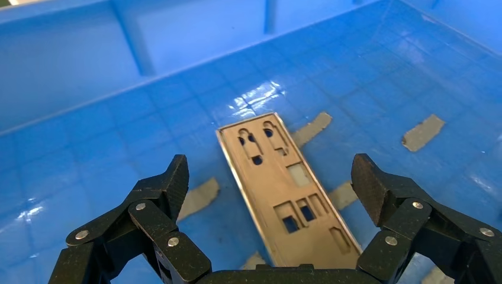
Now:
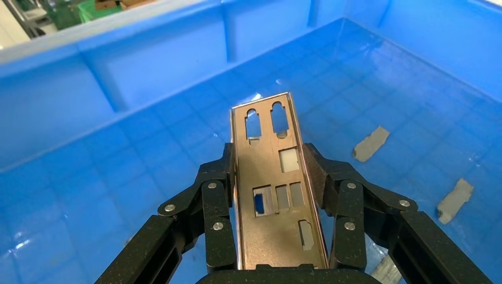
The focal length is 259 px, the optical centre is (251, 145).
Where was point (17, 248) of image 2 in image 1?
[31, 212]
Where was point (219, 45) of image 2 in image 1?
[258, 13]
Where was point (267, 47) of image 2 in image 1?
[307, 22]
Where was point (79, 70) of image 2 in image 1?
[107, 22]
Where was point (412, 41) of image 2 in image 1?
[472, 24]
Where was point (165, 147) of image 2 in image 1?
[193, 117]
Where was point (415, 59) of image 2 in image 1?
[473, 46]
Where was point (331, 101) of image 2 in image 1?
[376, 84]
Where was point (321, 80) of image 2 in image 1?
[365, 60]
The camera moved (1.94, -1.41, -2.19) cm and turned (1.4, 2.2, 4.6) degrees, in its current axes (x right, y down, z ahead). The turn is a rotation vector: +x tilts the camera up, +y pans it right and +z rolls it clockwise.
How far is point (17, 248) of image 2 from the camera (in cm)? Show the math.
In image 1: (31, 212)
Lens distortion: small
With the camera's turn undone = (31, 212) rotated by (-1.4, -2.2, -4.6) degrees = (18, 240)
Disparity in y = 240 - 248 = -8 px, too small to triangulate
Depth ≈ 17.1 cm
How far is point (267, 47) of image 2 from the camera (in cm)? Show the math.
In image 1: (307, 22)
Lens distortion: small
With the camera's turn undone = (307, 22) rotated by (-1.4, -2.2, -4.6) degrees = (287, 27)
Disparity in x = 287 - 267 = 20 px
Pixels from centre = 287 - 251 = 36 px
Depth = (focal length × move right - pixels from centre × move ahead) / disparity = (259 × 1.94 - 36 × (-2.19)) / 20 = (502.46 - (-78.84)) / 20 = 581.3 / 20 = 29.1 cm
